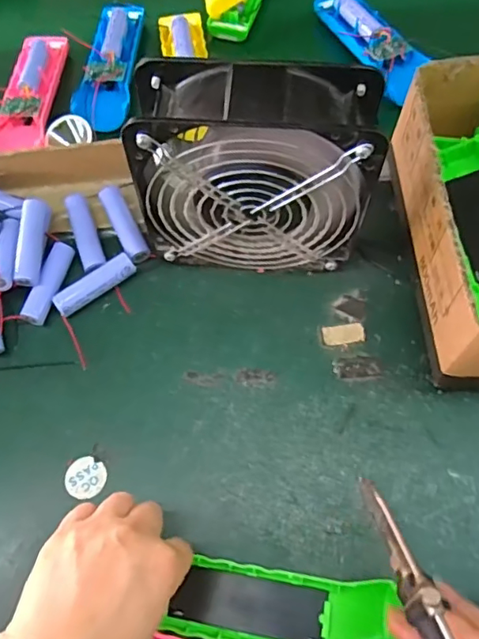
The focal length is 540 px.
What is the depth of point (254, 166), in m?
0.331
